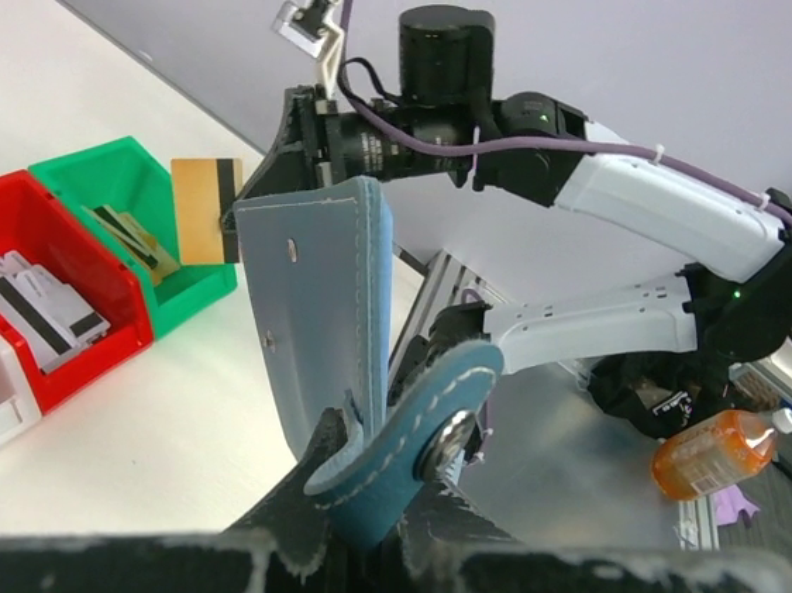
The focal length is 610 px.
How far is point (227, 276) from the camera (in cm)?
63.4
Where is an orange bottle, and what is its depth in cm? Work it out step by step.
Position in the image: (716, 454)
Edge pixels: (710, 417), (741, 479)
Apparent span = √((741 − 710)² + (479 − 417)²) = 69 px
Actual span ≈ 9.1 cm
Distance from the camera = focal length × actual span / apparent span = 610 × 9.1 / 69 = 80.4 cm
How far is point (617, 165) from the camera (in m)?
0.46
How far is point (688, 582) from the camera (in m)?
0.03
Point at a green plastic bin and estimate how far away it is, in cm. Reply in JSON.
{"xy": [110, 175], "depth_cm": 61.0}
